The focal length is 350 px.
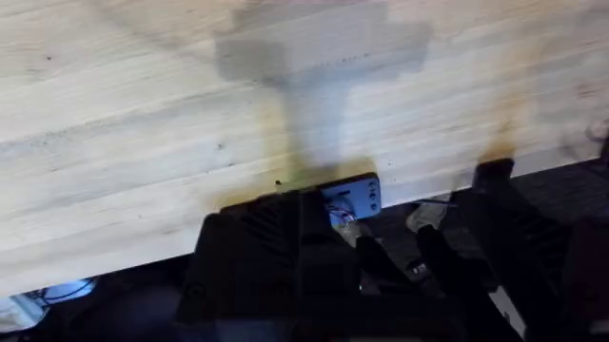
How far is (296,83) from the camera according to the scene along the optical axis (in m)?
0.331

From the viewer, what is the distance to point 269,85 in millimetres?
329

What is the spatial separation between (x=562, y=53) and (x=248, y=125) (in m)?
0.325

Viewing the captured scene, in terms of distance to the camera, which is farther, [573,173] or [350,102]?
[573,173]

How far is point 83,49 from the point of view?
0.286 metres

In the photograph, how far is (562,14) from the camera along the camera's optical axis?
321 mm

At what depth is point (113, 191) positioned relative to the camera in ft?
1.274

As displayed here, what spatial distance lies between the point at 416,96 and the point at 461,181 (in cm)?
16.2

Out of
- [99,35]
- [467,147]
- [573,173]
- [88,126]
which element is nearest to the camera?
[99,35]

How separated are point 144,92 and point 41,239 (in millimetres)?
255

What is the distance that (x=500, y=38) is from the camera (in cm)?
32.9

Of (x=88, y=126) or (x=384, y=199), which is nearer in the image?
(x=88, y=126)

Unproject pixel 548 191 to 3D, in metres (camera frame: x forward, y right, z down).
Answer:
(1.408, 1.004, 0.069)

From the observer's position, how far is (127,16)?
10.79 inches

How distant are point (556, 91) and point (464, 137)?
0.103m

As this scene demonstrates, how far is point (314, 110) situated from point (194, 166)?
0.145 metres

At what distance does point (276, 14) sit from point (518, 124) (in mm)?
306

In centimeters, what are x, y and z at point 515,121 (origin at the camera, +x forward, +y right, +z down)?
(39.9, 24.6, -6.2)

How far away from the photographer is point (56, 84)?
0.989 ft

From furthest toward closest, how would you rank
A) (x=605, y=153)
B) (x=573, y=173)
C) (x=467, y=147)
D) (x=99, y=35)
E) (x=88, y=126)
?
(x=573, y=173) → (x=605, y=153) → (x=467, y=147) → (x=88, y=126) → (x=99, y=35)

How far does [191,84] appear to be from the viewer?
31.8cm

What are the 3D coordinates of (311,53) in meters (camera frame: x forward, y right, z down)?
(0.314, 0.009, -0.110)

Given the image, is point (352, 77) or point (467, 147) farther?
point (467, 147)
